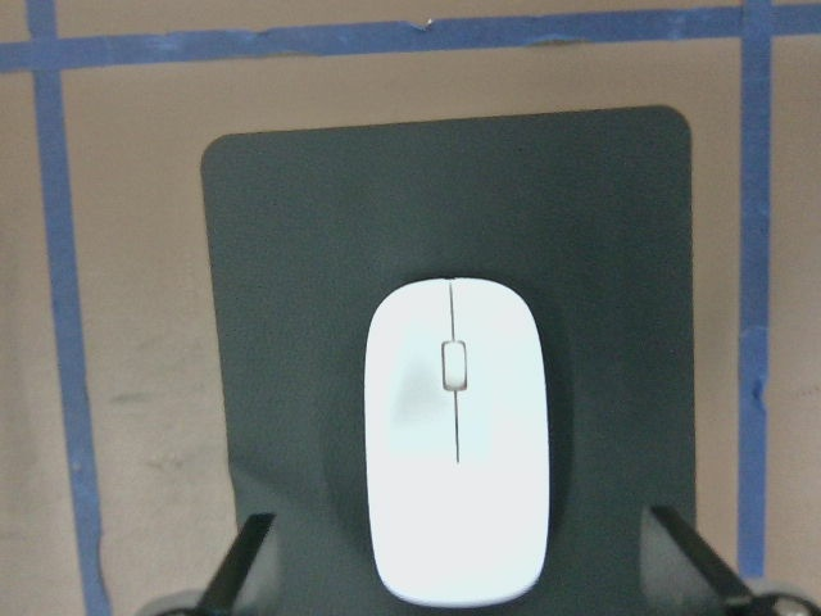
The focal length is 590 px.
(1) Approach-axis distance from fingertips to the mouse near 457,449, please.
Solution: 0.029 m.
